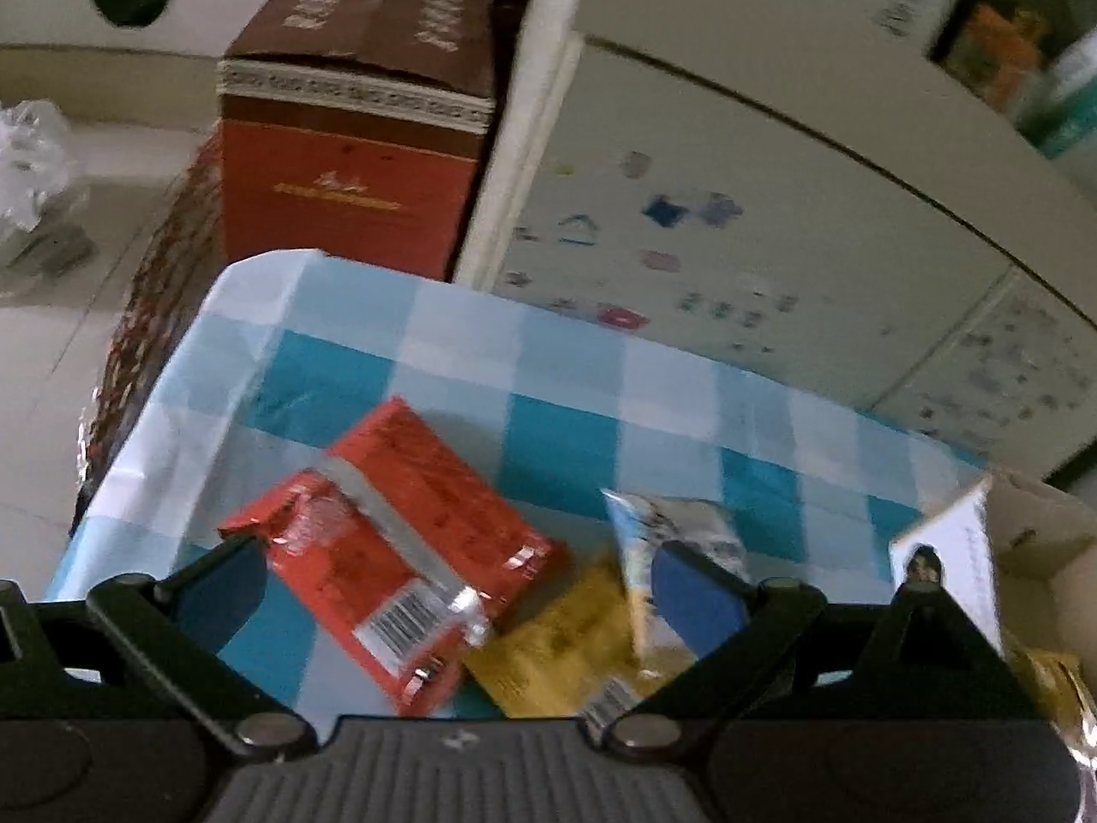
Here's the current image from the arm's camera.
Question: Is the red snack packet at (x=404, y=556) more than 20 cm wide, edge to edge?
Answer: no

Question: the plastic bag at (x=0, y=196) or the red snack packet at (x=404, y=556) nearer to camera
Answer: the red snack packet

